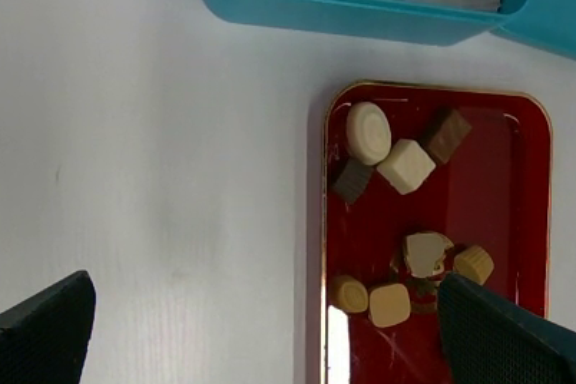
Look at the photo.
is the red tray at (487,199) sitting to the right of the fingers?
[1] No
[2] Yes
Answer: [2]
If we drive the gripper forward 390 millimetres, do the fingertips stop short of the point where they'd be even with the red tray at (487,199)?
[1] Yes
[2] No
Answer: [2]
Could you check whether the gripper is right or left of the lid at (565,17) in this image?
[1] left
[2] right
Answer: [1]
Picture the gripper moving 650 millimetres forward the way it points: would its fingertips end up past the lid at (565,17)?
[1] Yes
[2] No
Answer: [1]
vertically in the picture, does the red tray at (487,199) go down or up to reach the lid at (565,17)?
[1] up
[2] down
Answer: [1]
